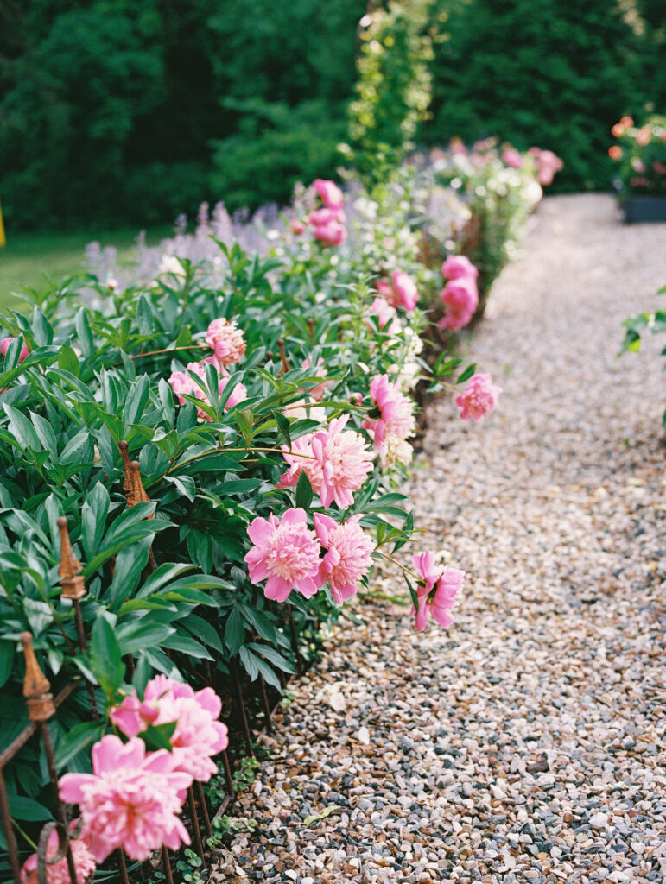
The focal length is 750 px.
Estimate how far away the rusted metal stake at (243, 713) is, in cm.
172.9
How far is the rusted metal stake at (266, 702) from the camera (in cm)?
188.7
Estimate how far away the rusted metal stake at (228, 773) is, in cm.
164.9
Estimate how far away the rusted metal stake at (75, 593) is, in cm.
102.7
